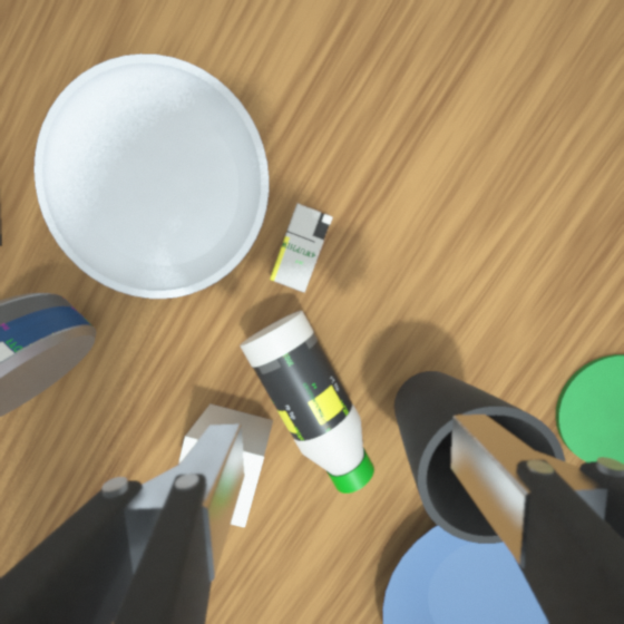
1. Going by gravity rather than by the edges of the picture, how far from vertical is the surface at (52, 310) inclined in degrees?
About 4 degrees
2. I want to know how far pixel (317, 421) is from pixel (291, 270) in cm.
About 9.6 centimeters
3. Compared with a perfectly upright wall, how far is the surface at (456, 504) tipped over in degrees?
About 5 degrees
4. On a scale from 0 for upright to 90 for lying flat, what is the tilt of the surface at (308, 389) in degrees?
About 76 degrees
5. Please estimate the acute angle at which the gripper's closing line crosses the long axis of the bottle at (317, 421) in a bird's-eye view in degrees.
About 64 degrees
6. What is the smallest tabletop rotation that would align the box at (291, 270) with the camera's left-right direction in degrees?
About 69 degrees
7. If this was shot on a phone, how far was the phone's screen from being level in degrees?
About 7 degrees
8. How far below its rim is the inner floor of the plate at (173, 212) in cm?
About 1.2 centimeters
